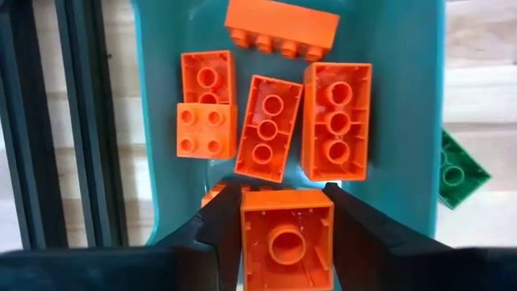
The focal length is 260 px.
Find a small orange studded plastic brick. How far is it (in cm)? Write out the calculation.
Location: (275, 94)
Endpoints: (256, 177), (278, 79)
Span in pixels = √((278 − 256)² + (177 − 79)²) = 100 px
Physical span ≈ 6.3 cm
Distance = focal length × physical span ÷ span in pixels = 260 × 6.3 ÷ 100 = 16.4 cm
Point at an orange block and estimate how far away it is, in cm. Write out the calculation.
Location: (286, 215)
Endpoints: (242, 240), (332, 239)
Span in pixels = √((332 − 242)² + (240 − 239)²) = 90 px
Physical span ≈ 3.0 cm
Distance = focal length × physical span ÷ span in pixels = 260 × 3.0 ÷ 90 = 8.7 cm
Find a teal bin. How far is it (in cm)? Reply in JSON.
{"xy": [390, 31], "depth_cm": 13.6}
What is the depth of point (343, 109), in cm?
14.8
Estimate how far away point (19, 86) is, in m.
0.186
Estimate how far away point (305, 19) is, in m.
0.149
